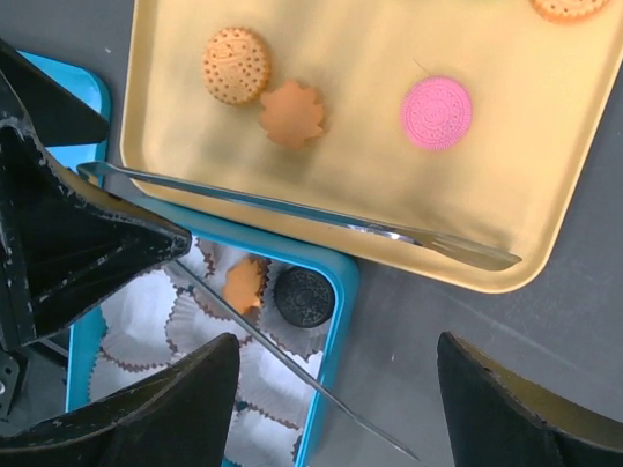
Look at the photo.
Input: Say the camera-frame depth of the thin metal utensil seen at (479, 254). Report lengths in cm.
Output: 29.2
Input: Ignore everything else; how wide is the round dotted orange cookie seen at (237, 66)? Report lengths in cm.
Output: 4.7
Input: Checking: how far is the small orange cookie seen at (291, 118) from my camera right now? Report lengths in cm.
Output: 29.6
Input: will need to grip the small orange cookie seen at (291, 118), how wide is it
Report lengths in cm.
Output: 4.0
